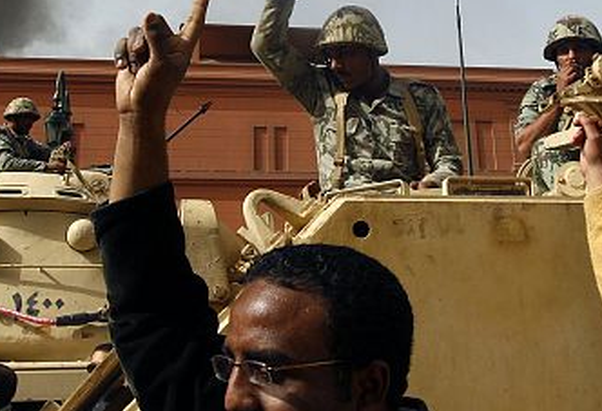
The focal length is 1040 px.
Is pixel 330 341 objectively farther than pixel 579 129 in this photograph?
No

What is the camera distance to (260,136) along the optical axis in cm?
3052

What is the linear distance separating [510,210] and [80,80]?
89.9 ft

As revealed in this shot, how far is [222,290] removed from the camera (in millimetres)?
8613

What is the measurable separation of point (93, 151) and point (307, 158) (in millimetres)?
6174

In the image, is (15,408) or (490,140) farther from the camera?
(490,140)

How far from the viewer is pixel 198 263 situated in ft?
28.6

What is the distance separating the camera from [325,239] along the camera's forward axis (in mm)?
3504

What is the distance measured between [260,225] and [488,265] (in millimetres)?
1059

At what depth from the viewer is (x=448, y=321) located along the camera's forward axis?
11.6 feet

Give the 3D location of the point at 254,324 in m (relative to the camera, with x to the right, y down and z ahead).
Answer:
(-0.07, 0.19, 1.71)

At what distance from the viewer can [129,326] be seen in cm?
212

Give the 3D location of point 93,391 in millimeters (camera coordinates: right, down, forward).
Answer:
(-764, 680, 3920)

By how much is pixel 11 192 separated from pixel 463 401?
6.09 metres

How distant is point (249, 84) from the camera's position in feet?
100

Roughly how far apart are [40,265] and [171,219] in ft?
22.1

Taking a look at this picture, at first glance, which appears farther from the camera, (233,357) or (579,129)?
(579,129)

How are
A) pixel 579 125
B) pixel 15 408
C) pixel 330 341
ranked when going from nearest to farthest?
pixel 330 341, pixel 579 125, pixel 15 408

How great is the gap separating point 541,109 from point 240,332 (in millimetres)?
4483

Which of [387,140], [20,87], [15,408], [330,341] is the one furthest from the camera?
[20,87]

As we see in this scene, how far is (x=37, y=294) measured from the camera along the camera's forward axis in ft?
28.1

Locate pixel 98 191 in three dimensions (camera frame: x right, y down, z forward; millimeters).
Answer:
(-1778, -132, 9195)

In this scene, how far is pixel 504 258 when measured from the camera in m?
3.64
